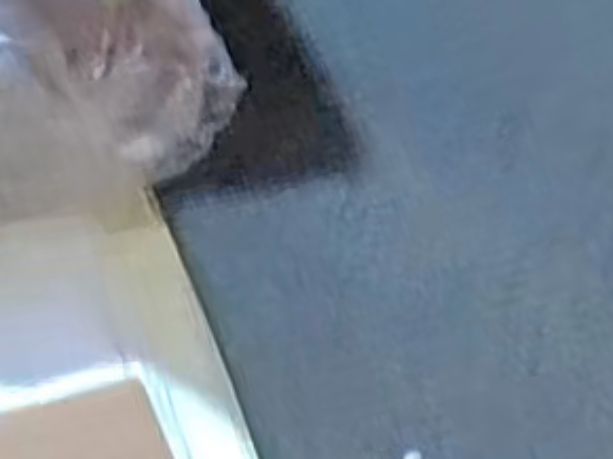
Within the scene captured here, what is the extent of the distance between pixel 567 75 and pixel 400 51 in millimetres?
247

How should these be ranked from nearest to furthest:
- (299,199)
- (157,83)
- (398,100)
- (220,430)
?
(220,430) → (157,83) → (299,199) → (398,100)

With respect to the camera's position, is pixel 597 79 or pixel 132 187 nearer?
pixel 132 187

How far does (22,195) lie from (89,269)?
0.034 meters

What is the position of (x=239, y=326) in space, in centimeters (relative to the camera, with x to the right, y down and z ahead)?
(-7.7, 11.2, 137.0)

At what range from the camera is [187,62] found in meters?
0.395

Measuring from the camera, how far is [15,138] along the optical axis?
393 millimetres

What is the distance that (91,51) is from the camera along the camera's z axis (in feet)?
1.276

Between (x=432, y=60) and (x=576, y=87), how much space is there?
0.206 metres

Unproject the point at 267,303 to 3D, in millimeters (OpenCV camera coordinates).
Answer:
(-45, 85, 1371)

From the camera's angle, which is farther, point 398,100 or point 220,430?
point 398,100

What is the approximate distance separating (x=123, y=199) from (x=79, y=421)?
91 mm

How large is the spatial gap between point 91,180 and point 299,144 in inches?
47.26

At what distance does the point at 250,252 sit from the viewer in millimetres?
1398

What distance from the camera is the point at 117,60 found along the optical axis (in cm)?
39.1

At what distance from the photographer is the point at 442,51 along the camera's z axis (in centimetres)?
165.5

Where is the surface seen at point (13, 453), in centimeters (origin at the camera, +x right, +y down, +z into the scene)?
(-8.5, 6.5, 34.3)

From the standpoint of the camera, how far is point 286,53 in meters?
1.536

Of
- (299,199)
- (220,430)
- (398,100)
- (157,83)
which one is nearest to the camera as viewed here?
(220,430)

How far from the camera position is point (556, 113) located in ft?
5.398

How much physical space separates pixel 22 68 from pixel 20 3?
30 millimetres

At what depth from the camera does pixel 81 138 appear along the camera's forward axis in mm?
397

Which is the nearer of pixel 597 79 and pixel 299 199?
pixel 299 199
